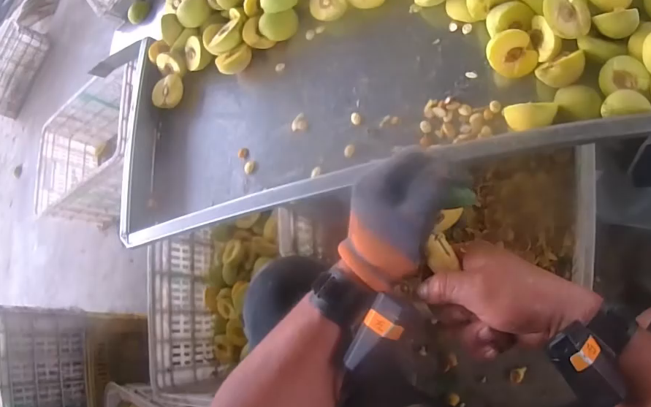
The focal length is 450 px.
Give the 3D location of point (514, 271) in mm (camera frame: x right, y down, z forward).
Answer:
(145, 50, 324)

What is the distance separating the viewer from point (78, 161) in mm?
1415

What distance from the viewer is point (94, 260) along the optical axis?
1.362 meters

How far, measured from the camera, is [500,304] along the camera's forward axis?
1.038 feet

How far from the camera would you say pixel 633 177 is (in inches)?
28.05

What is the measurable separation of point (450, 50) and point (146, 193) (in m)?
0.529

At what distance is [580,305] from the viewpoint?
0.306 m

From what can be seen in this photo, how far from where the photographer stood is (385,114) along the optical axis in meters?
0.563

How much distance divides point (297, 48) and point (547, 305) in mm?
522

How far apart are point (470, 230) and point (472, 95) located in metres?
0.356

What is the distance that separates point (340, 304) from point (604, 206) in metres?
0.670

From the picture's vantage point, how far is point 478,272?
0.329m

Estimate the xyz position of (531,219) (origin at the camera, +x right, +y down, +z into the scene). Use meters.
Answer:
(0.383, 0.022, 0.785)

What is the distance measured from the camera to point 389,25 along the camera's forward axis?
594mm

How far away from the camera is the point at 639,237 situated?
75.7 centimetres

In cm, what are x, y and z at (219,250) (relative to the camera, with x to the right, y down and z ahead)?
(-24.9, 10.3, 104.1)

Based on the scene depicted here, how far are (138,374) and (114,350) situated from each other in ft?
0.305
